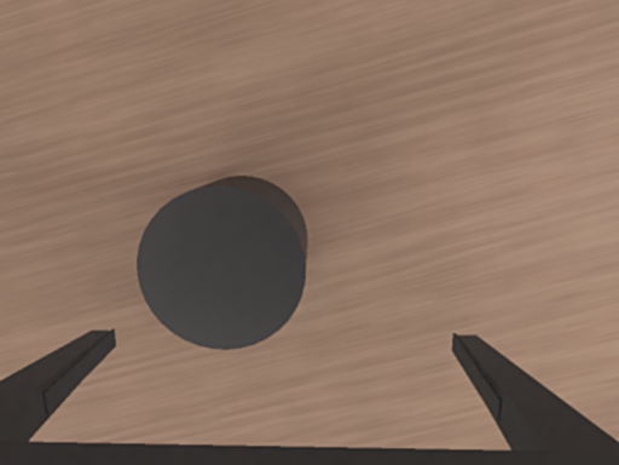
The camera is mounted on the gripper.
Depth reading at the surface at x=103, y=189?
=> about 7.0 in
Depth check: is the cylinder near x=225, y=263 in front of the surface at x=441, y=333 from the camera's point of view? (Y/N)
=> Y
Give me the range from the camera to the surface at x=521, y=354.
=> about 7.5 in
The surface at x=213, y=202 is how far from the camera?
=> about 5.3 in
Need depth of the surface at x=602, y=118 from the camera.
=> about 6.8 in
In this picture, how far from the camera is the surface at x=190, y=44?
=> about 6.6 in
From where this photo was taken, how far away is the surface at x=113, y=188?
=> about 7.0 in
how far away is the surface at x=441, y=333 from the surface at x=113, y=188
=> about 5.9 in
